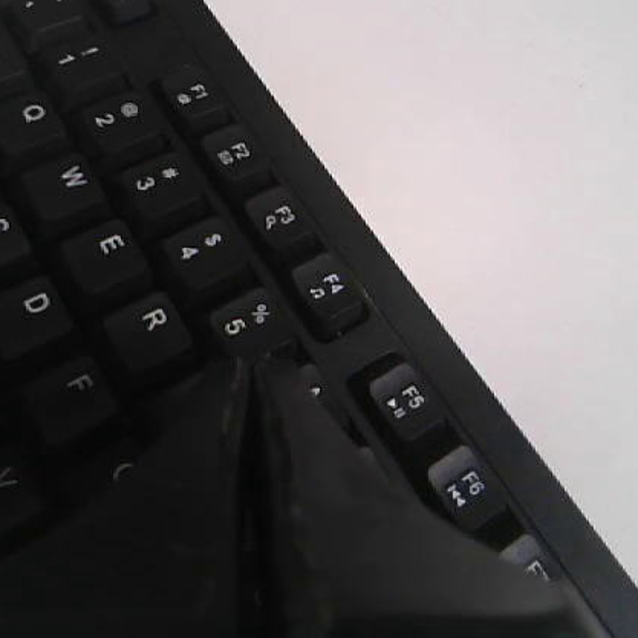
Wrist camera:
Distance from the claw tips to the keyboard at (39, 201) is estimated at 75 mm.
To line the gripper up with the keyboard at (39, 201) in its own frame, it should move 45 mm to the left and 24 mm up.
